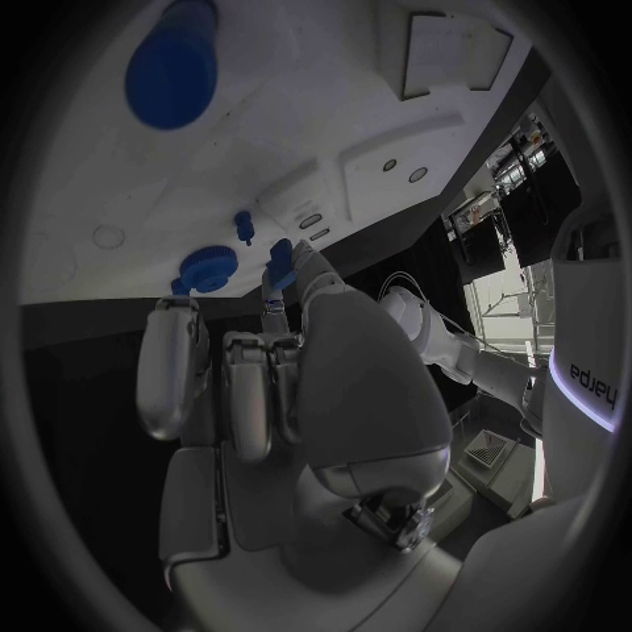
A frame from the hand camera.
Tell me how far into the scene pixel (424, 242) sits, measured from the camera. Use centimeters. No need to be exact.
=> It's roughly 124 centimeters from the lens.
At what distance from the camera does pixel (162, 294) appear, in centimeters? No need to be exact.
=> 17 centimeters from the camera.
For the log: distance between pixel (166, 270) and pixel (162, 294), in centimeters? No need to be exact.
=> About 5 centimeters apart.
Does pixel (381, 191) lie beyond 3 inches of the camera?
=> Yep.
